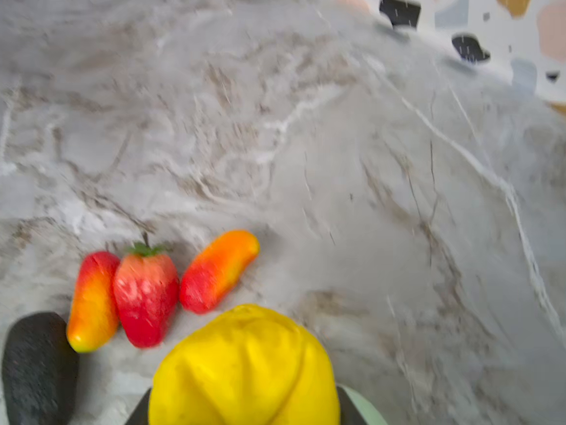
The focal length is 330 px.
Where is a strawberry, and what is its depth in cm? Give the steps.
Pixel: (146, 273)
Endpoints: (115, 301), (178, 285)
Apparent span = sqrt((178 - 115)^2 + (301 - 285)^2) = 65 px
Physical span ≈ 5.0 cm
Distance from the camera = focal length * physical span / apparent span = 330 * 5.0 / 65 = 25.4 cm
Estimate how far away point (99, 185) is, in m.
0.352
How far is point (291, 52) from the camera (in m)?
0.419
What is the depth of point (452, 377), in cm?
26.9
